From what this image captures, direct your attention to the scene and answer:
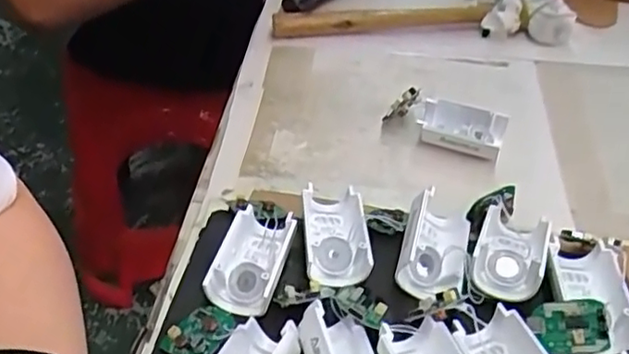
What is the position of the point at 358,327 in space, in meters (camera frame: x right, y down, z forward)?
(0.021, 0.073, 0.311)

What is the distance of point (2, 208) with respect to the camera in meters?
0.317

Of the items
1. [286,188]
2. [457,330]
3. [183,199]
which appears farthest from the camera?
[183,199]

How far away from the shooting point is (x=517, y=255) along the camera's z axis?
0.338 metres

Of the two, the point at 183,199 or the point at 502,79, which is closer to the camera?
the point at 502,79

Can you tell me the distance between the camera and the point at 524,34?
559 mm

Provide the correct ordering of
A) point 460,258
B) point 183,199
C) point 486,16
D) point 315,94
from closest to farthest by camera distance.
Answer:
point 460,258
point 315,94
point 486,16
point 183,199

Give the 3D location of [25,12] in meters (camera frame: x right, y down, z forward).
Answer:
(-0.299, -0.170, 0.651)

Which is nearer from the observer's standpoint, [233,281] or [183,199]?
[233,281]

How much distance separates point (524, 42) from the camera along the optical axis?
0.558 meters

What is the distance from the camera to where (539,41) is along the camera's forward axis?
1.828ft

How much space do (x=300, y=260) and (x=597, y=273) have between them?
0.523ft

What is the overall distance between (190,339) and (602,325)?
19.2 cm

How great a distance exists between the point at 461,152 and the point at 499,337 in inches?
6.26

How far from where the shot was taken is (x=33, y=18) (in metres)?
0.654

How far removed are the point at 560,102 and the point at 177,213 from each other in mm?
1060

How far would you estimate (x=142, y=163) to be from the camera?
56.96 inches

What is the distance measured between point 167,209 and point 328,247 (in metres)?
1.150

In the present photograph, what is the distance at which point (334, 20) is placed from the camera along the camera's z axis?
54.5cm

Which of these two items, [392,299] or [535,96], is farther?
[535,96]

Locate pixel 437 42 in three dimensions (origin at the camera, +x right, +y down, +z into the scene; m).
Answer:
(0.106, -0.116, 0.547)

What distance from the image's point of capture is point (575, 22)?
547 mm

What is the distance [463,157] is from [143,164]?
3.677 ft
